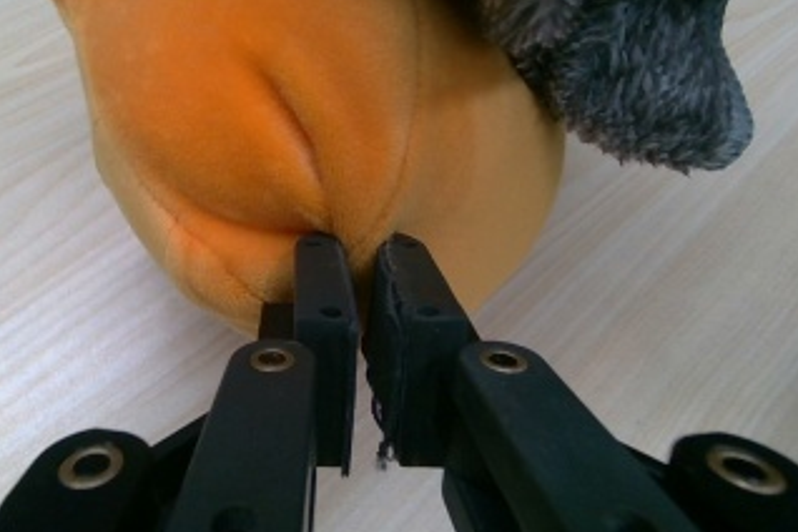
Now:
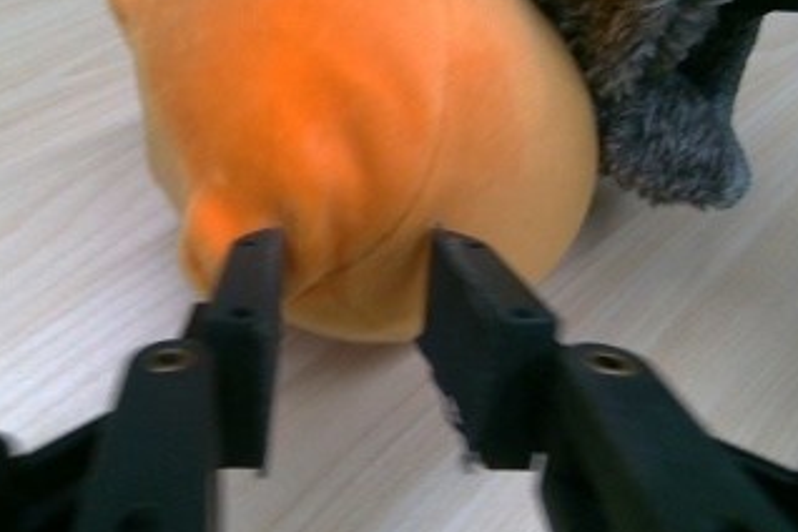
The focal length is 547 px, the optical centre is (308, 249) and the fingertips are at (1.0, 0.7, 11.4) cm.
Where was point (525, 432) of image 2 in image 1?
[437, 430]
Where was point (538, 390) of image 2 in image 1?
[443, 388]
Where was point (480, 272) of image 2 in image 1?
[405, 270]
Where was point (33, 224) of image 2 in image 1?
out of view
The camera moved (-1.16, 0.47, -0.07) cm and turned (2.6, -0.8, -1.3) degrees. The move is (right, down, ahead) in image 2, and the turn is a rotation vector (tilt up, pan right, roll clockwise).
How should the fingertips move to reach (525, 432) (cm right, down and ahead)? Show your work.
Match in image 1: (437, 430)
Lens distortion: small
Without the rotation = (437, 430) rotated by (-2.6, 0.8, 1.3) degrees = (443, 462)
Disparity in x = 443 − 525 = -82 px
Pixels from centre = 443 − 308 = 135 px
Depth = (focal length × move right − pixels from centre × move ahead) ÷ disparity = (547 × (-1.16) − 135 × (-0.07)) ÷ (-82) = (-634.52 − (-9.45)) ÷ (-82) = -625.07 ÷ (-82) = 7.6 cm
Right of the camera = (x − centre x) × depth ÷ focal length = (525 − 308) × 7.6 ÷ 547 = 3.0 cm
Down from the camera = (y − centre y) × depth ÷ focal length = (432 − 249) × 7.6 ÷ 547 = 2.5 cm
From the fingertips = (right, down, depth) − fingertips = (3.0, 2.5, 7.6) − (1.0, 0.7, 11.4) = (2.0, 1.8, -3.8) cm
Is that point where the fingertips would close? maybe
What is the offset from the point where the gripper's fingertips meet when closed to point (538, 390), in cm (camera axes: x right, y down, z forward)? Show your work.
Match in image 1: (443, 388)
Lens distortion: small
Without the rotation = (443, 388) rotated by (-2.6, 0.8, 1.3) degrees = (449, 418)
Disparity in x = 449 − 538 = -89 px
Pixels from centre = 449 − 308 = 141 px
Depth = (focal length × move right − pixels from centre × move ahead) ÷ disparity = (547 × (-1.16) − 141 × (-0.07)) ÷ (-89) = (-634.52 − (-9.87)) ÷ (-89) = -624.65 ÷ (-89) = 7.0 cm
Right of the camera = (x − centre x) × depth ÷ focal length = (538 − 308) × 7.0 ÷ 547 = 2.9 cm
Down from the camera = (y − centre y) × depth ÷ focal length = (390 − 249) × 7.0 ÷ 547 = 1.8 cm
From the fingertips = (right, down, depth) − fingertips = (2.9, 1.8, 7.0) − (1.0, 0.7, 11.4) = (1.9, 1.1, -4.4) cm
Is that point where the fingertips would close? maybe
